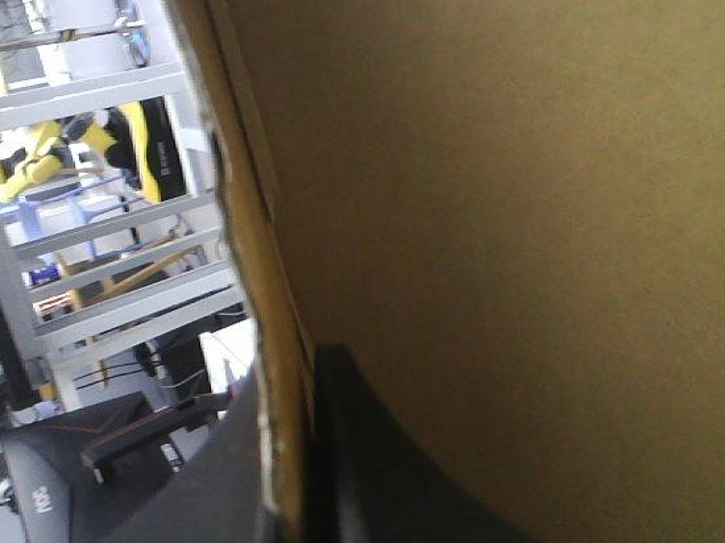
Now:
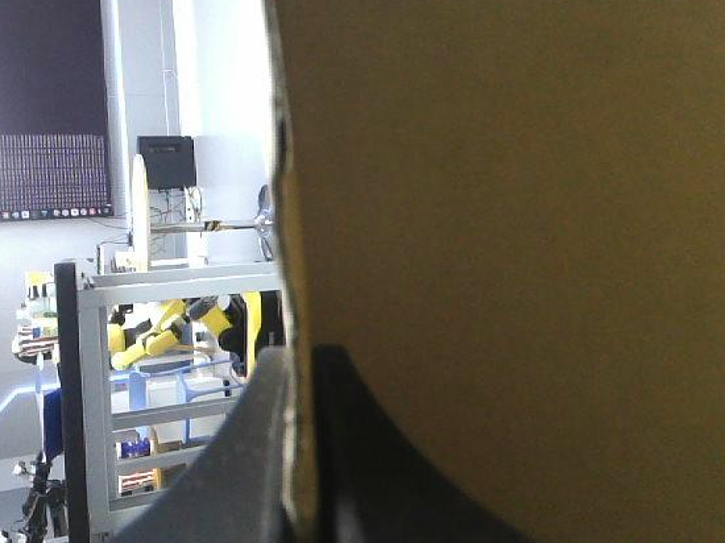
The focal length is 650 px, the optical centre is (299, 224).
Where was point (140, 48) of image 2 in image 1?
out of view
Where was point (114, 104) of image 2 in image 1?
out of view
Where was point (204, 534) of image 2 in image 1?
on the gripper
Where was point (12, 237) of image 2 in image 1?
out of view
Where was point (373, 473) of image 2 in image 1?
on the gripper
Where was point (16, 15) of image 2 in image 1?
out of view
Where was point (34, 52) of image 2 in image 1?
out of view
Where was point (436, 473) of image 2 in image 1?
on the gripper
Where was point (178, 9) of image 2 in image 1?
out of view
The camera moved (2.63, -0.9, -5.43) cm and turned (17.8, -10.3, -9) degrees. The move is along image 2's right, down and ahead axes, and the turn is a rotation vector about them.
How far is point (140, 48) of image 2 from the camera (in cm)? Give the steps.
Same point in image 1: out of view, so can't triangulate
Depth ≈ 383.3 cm
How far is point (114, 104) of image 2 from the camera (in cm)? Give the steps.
Same point in image 1: out of view, so can't triangulate
Depth ≈ 380.9 cm
